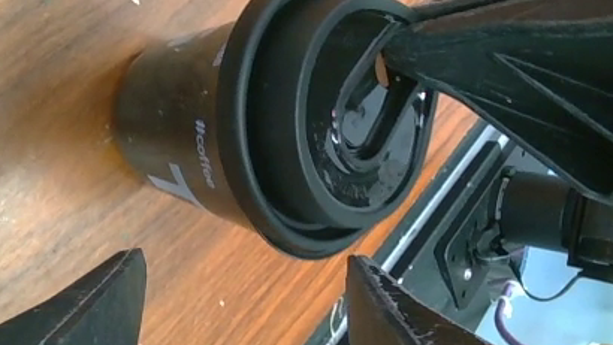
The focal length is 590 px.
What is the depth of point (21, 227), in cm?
22.0
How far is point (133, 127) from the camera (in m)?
0.22
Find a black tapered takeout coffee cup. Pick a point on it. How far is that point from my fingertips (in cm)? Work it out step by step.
Where the fingertips would meet: pixel (243, 265), depth ≈ 14.8 cm
Black tapered takeout coffee cup: pixel (260, 118), depth ≈ 15.9 cm
Ahead = object depth - fingertip depth = 15.9 - 14.8 = 1.1 cm
Right of the fingertips ≈ 0.4 cm
Down from the fingertips ≈ -3.8 cm
Distance = sqrt(ahead^2 + right^2 + down^2) = sqrt(1.1^2 + 0.4^2 + (-3.8)^2) = 4.0 cm
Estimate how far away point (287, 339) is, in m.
0.34
